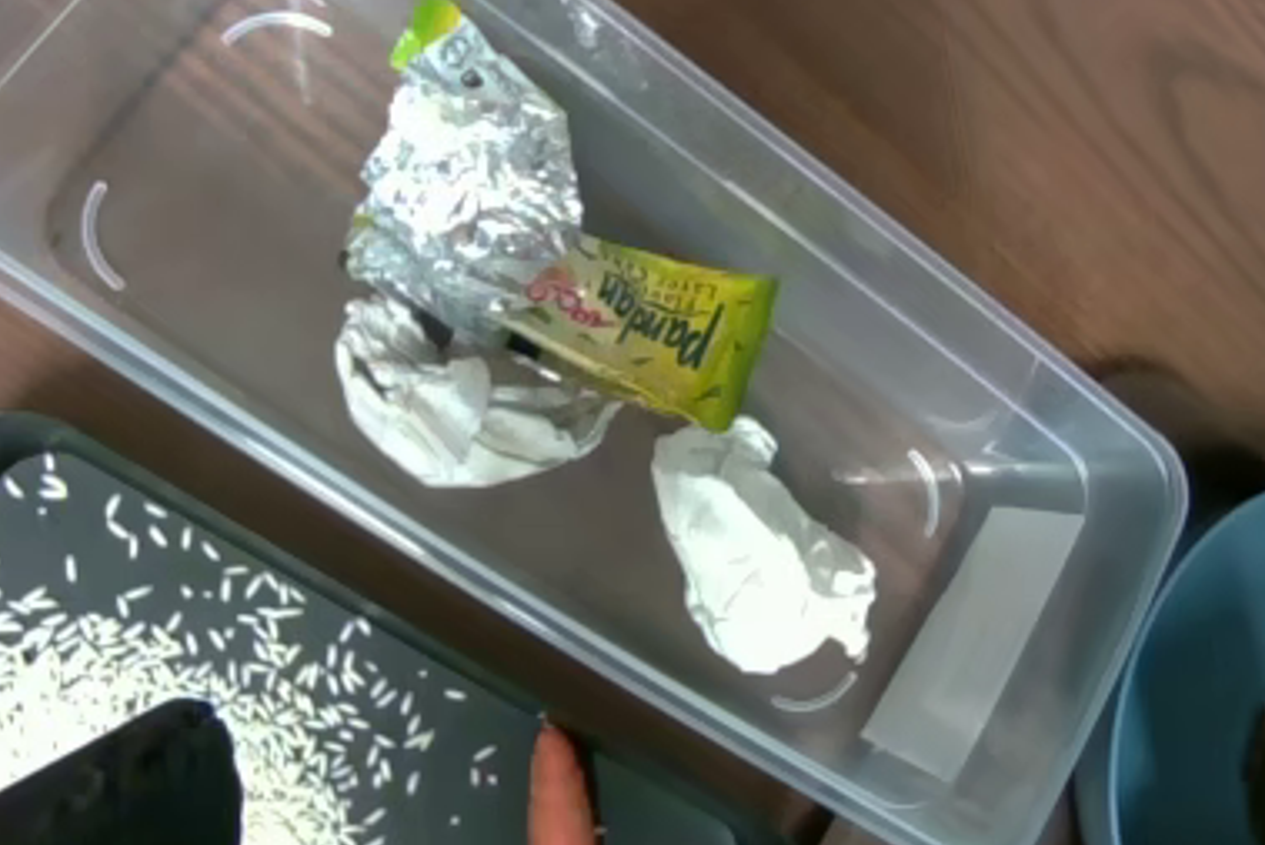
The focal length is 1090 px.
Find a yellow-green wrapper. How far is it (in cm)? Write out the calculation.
Position in the image: (655, 322)
Edges: (533, 280), (756, 360)
Span in pixels = sqrt((756 - 533)**2 + (360 - 280)**2) = 237 px
True span ~ 6.9 cm
Distance from the camera = focal length * true span / span in pixels = 1090 * 6.9 / 237 = 31.7 cm
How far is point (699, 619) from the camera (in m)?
0.35
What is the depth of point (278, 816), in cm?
30.9
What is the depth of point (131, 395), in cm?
30.9
